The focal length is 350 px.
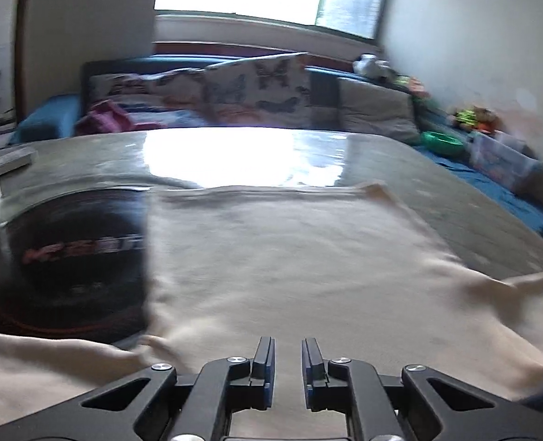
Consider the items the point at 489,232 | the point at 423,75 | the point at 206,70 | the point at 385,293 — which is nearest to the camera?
the point at 385,293

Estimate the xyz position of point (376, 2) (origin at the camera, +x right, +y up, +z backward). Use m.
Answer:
(0.968, 2.161, -2.732)

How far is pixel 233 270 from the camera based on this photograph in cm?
25.5

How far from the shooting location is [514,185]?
5.448 ft

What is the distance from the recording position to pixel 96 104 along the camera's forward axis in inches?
59.37

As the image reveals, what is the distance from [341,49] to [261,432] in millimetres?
3169

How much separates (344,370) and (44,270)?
243 millimetres

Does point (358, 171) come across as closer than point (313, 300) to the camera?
No

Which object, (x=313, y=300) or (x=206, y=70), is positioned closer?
(x=313, y=300)

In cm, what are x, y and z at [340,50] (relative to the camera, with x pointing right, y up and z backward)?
(59.0, 154.2, -277.2)

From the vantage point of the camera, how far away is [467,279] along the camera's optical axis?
0.268 m

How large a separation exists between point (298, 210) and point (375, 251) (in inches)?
3.63

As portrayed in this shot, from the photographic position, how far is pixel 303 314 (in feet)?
0.728

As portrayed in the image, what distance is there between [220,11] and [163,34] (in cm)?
52.2

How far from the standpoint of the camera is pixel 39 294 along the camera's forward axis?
8.14 inches

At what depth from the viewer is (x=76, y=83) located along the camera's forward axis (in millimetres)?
1595

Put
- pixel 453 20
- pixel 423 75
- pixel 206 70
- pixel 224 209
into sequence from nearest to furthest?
pixel 224 209 → pixel 206 70 → pixel 453 20 → pixel 423 75

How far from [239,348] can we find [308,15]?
3112 millimetres

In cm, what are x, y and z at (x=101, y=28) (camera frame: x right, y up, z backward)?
(-94.1, 110.0, -152.1)

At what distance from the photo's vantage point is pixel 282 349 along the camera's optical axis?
19.1 cm

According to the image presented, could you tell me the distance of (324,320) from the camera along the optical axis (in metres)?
0.218

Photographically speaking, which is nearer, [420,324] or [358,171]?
[420,324]

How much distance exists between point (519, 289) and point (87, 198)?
46.3 centimetres
